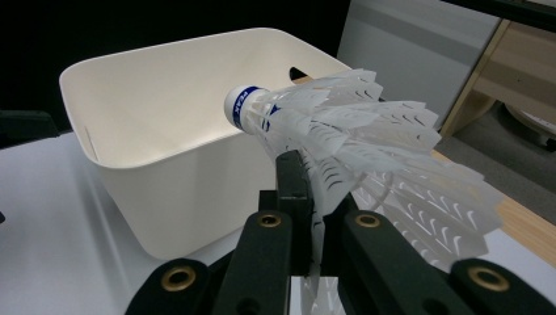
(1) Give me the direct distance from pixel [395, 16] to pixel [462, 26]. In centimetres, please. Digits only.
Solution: 30.9
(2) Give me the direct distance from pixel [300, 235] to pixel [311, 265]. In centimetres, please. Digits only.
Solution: 0.9
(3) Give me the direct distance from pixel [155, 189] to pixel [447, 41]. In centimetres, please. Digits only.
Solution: 141.5
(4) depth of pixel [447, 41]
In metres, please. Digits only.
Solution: 1.226
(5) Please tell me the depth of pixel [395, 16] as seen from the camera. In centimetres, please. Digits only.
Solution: 136.1
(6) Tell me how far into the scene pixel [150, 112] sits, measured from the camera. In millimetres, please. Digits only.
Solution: 350
